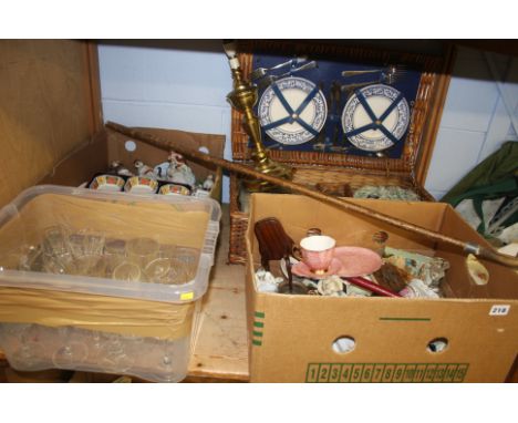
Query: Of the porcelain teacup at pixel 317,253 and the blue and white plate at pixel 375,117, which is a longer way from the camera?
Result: It would be the blue and white plate.
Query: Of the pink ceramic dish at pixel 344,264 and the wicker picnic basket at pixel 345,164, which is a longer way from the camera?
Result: It would be the wicker picnic basket.
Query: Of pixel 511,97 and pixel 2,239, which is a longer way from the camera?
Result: It would be pixel 511,97.
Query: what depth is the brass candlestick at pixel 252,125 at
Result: The camera is 146 cm from the brass candlestick at pixel 252,125.
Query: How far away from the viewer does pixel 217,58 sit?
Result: It's about 154 cm away.
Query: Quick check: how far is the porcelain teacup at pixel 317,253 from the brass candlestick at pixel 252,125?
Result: Roughly 40 cm in a straight line.
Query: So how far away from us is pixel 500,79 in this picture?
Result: Depth: 154 cm.
